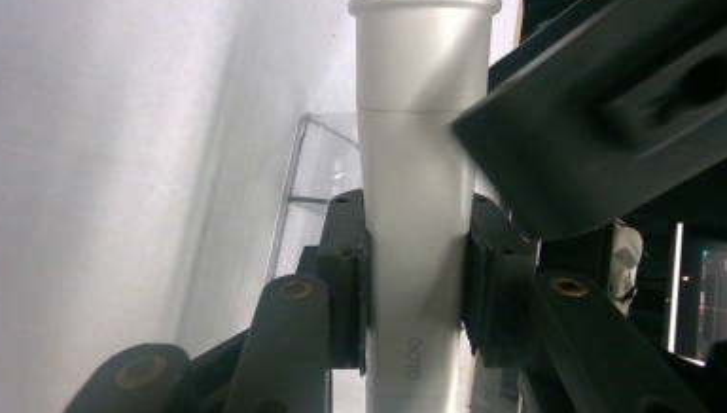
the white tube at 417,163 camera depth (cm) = 7.5
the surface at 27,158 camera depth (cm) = 11.0
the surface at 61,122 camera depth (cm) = 11.6
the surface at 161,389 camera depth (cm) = 5.3
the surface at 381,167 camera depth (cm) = 7.9
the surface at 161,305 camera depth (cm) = 14.6
